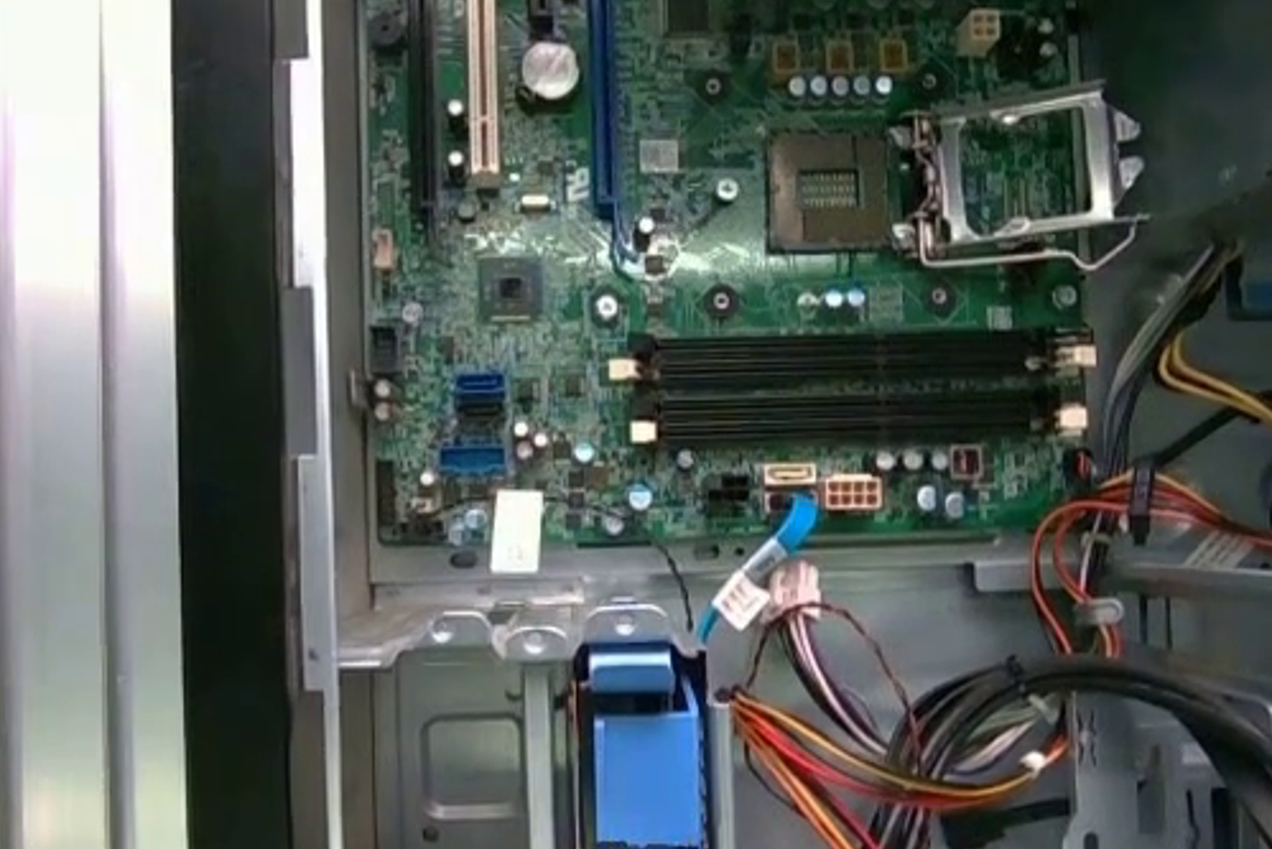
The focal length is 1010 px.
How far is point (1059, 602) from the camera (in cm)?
33.3
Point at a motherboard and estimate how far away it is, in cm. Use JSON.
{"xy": [656, 87], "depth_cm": 34.3}
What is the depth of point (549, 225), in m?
0.341
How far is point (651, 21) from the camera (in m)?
0.344
